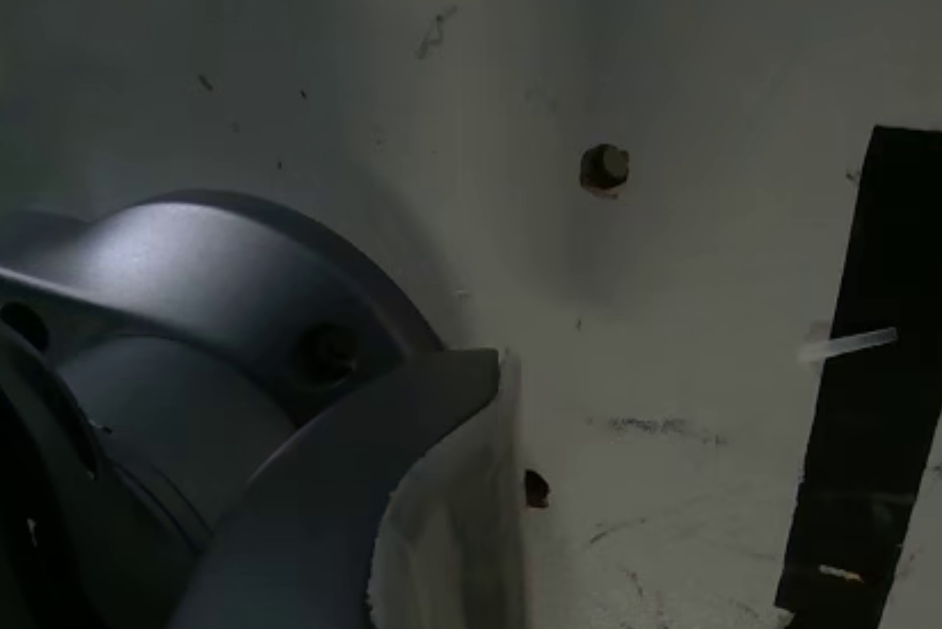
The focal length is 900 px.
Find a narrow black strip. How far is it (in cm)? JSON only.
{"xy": [931, 186], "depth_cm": 13.6}
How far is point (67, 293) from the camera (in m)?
0.168
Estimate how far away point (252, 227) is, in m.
0.168
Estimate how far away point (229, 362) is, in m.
0.166
